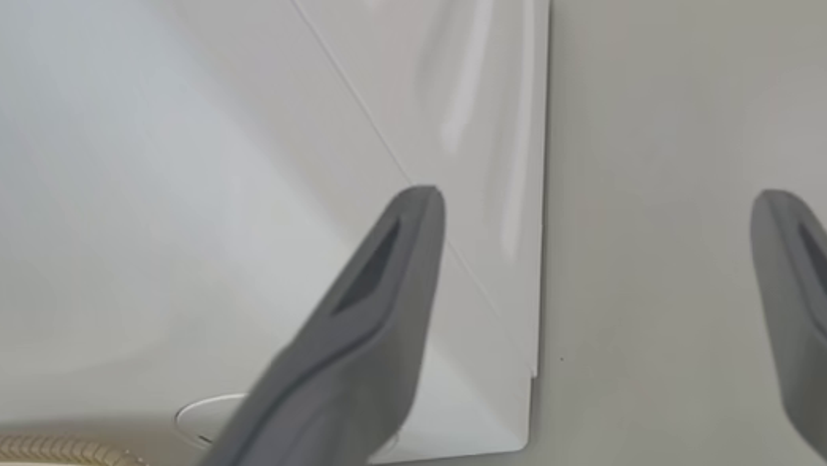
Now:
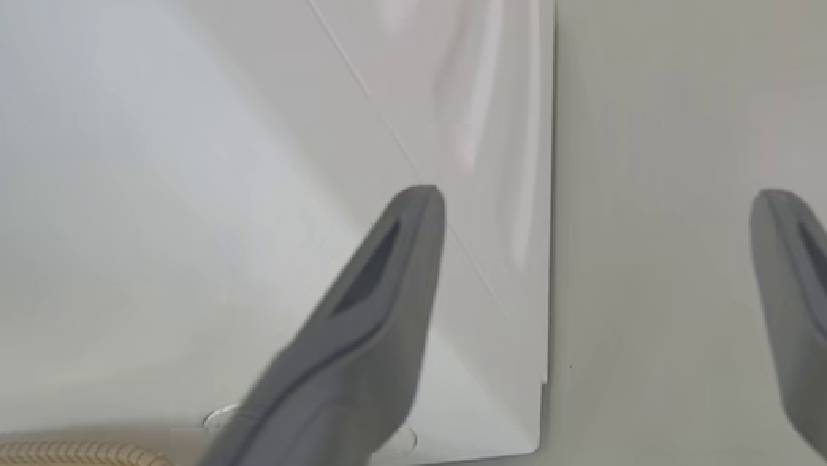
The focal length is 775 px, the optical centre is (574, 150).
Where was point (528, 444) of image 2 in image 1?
[516, 441]
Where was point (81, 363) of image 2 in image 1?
[44, 357]
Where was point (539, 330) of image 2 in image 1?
[529, 323]
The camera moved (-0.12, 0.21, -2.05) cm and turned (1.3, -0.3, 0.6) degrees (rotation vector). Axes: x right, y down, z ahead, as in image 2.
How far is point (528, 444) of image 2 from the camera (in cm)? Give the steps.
Match in image 1: (516, 441)
Lens distortion: small
With the camera's turn undone = (516, 441) rotated by (-1.3, 0.3, -0.6) degrees = (523, 462)
Shift in y = 462 − 444 = 18 px
Pixels from centre = 462 − 150 = 312 px
Depth = (focal length × move down − pixels from centre × move ahead) ÷ shift = (775 × 0.21 − 312 × (-2.05)) ÷ 18 = (162.75 − (-639.6)) ÷ 18 = 802.35 ÷ 18 = 44.6 cm
